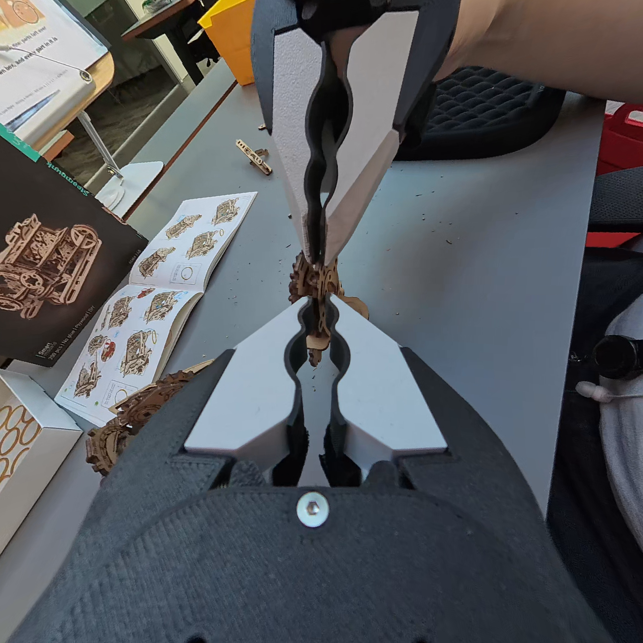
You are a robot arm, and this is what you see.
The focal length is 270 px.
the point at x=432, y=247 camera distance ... 216 mm
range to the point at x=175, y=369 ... 255 mm
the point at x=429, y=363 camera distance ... 177 mm
